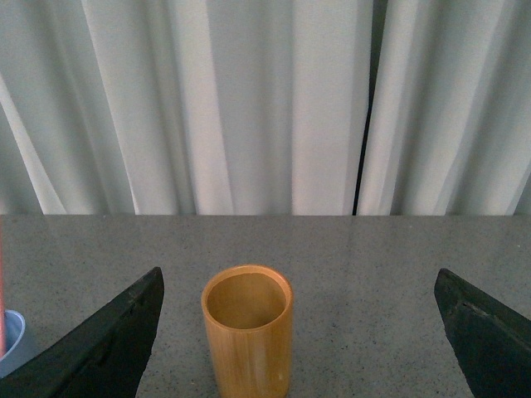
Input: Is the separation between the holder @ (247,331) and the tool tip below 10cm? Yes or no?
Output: No.
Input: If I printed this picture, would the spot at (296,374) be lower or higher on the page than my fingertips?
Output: Lower.
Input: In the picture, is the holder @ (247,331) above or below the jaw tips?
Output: Below.
